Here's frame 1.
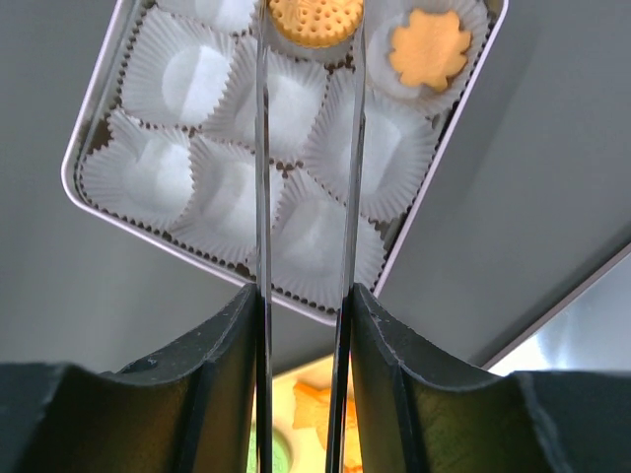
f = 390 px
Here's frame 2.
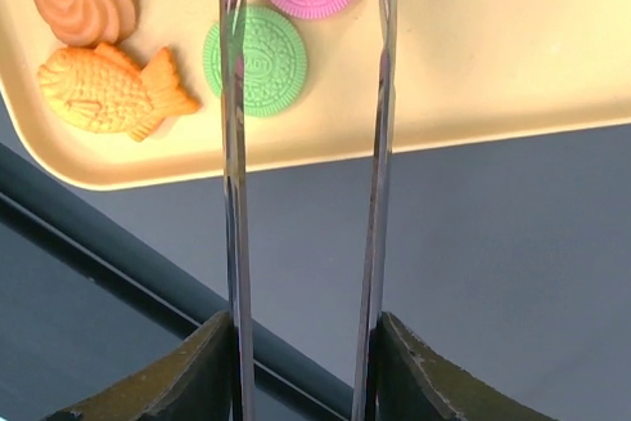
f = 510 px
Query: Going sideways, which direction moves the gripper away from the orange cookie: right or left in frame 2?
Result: right
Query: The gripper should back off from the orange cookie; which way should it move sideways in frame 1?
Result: left
